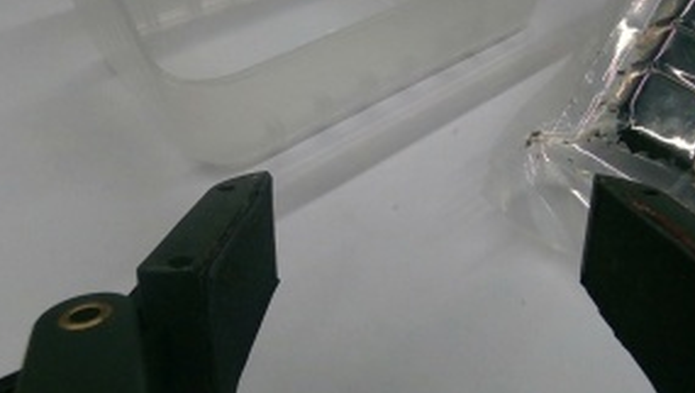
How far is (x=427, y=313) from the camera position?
0.588 feet

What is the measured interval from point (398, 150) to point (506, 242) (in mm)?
63

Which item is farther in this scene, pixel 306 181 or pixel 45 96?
pixel 45 96

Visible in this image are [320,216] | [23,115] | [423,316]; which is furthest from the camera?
[23,115]

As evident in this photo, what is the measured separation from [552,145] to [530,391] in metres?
0.11

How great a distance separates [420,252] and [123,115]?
0.15 m

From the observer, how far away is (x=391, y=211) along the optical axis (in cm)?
20.9

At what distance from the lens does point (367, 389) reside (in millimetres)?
163

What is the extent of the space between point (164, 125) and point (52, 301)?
80 mm

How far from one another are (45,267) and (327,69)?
12.7 centimetres

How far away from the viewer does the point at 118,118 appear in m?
0.25

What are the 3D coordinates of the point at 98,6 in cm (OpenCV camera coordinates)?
(-8.9, -6.9, 19.2)

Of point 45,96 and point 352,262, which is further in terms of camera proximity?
point 45,96

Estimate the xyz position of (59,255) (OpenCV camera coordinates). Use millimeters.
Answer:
(-104, 21, 197)

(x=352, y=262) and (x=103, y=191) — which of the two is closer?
(x=352, y=262)

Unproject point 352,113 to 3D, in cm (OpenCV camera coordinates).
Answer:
(0.3, -3.8, 24.4)

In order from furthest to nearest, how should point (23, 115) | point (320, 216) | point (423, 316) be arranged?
point (23, 115) → point (320, 216) → point (423, 316)

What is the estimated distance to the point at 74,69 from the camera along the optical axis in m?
0.27

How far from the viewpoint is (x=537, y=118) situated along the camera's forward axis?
24.6 cm

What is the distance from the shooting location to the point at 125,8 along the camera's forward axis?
6.42 inches

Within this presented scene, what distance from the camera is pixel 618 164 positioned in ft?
0.70

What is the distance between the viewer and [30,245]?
0.20 m

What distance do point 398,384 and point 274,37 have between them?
0.651 ft
